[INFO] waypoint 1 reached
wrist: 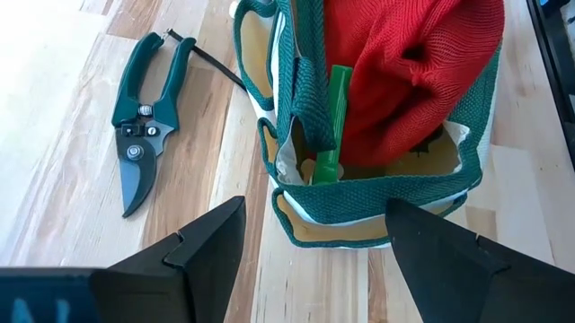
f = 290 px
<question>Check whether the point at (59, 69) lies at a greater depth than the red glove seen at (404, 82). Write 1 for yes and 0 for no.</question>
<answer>1</answer>
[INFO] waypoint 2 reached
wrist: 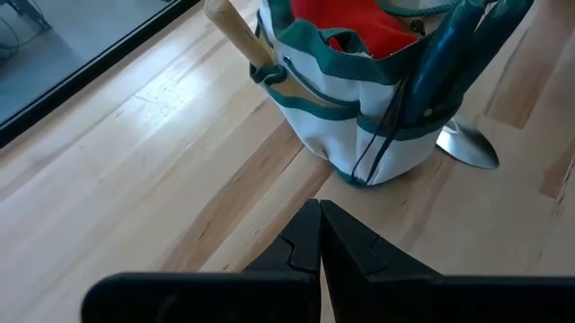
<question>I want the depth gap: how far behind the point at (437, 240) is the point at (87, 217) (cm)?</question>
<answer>6.8</answer>
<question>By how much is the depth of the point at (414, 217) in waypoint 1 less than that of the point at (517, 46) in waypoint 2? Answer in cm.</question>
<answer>27.6</answer>
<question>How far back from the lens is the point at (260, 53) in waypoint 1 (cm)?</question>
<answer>16.5</answer>
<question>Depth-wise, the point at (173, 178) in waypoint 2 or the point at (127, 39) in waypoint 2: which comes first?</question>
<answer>point at (173, 178) in waypoint 2</answer>
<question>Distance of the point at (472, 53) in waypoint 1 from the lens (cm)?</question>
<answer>11.4</answer>
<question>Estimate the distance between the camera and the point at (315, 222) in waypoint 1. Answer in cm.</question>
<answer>11.6</answer>
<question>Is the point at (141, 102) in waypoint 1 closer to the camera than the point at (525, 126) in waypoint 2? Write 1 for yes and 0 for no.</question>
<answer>1</answer>
